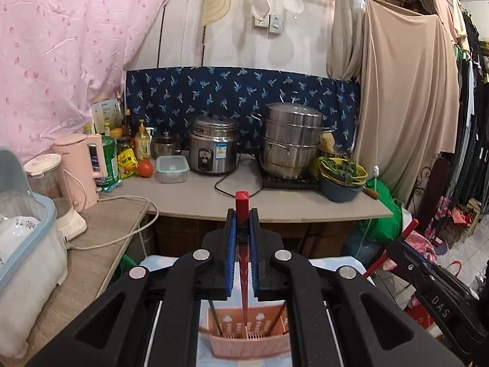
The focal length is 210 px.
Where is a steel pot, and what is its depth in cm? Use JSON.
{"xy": [284, 161], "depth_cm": 90.4}
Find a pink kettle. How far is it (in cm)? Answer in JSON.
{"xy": [73, 147], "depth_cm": 49.7}
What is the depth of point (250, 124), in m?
1.221
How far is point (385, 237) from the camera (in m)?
0.884
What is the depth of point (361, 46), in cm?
98.6
